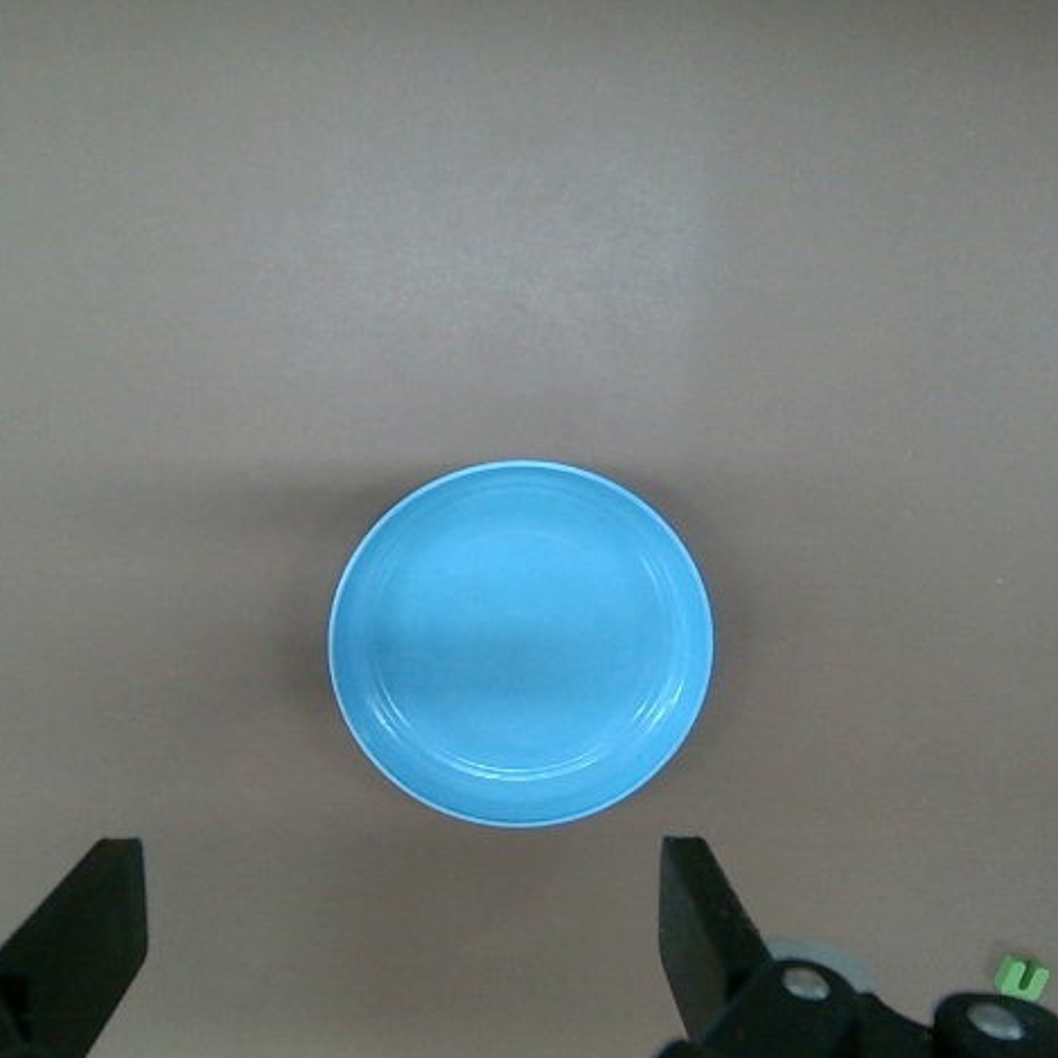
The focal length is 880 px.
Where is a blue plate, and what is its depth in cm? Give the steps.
Location: (522, 630)
Edges: (330, 645), (711, 645)
Size in pixels = 711 - 330 = 381 px
Actual size ~ 19.7 cm
Depth = focal length * actual size / size in pixels = 880 * 19.7 / 381 = 45.5 cm
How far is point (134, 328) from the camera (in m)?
0.447
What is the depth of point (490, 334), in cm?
44.6
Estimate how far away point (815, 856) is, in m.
0.497
